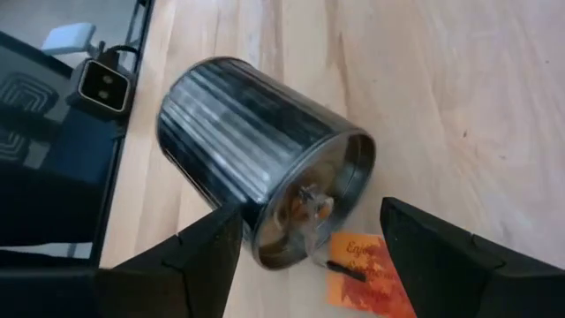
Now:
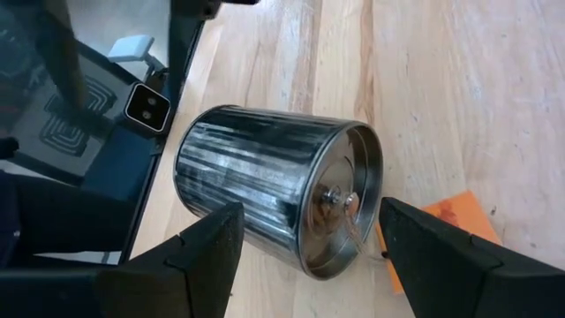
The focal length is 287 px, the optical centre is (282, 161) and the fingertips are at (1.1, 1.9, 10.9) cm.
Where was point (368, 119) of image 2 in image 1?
[340, 70]
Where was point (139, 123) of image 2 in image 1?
[97, 103]
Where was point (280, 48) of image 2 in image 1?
[242, 12]
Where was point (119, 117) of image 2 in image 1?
[72, 97]
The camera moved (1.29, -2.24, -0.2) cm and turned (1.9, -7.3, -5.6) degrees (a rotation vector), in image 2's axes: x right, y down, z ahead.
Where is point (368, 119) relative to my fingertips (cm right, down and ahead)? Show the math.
In image 1: (340, 70)
Lens distortion: small
Without the rotation = (340, 70) rotated by (-1.9, 7.3, 5.6) degrees = (387, 85)
Parallax in y = 85 − 119 = -34 px
Pixels from centre = 85 − 161 = -76 px
Depth = (focal length × move down − pixels from centre × move ahead) / parallax = (287 × (-2.24) − (-76) × (-0.2)) / (-34) = (-642.88 − 15.2) / (-34) = -658.08 / (-34) = 19.4 cm
Right of the camera = (x − centre x) × depth / focal length = (368 − 282) × 19.4 / 287 = 5.8 cm
Down from the camera = (y − centre y) × depth / focal length = (119 − 161) × 19.4 / 287 = -2.8 cm
Offset = (right, down, depth) − fingertips = (5.8, -2.8, 19.4) − (1.1, 1.9, 10.9) = (4.7, -4.7, 8.5) cm
If I closed now, would that point be between the fingertips? no
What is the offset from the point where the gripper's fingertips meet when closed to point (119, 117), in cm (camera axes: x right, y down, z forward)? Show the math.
In image 1: (72, 97)
Lens distortion: small
Without the rotation = (72, 97) rotated by (-1.9, 7.3, 5.6) degrees = (131, 95)
Parallax in y = 95 − 117 = -22 px
Pixels from centre = 95 − 161 = -66 px
Depth = (focal length × move down − pixels from centre × move ahead) / parallax = (287 × (-2.24) − (-66) × (-0.2)) / (-22) = (-642.88 − 13.2) / (-22) = -656.08 / (-22) = 29.8 cm
Right of the camera ≈ -17.1 cm
Down from the camera ≈ -4.6 cm
Offset = (right, down, depth) − fingertips = (-17.1, -4.6, 29.8) − (1.1, 1.9, 10.9) = (-18.2, -6.5, 18.9) cm
If I closed now, would that point be between the fingertips? no
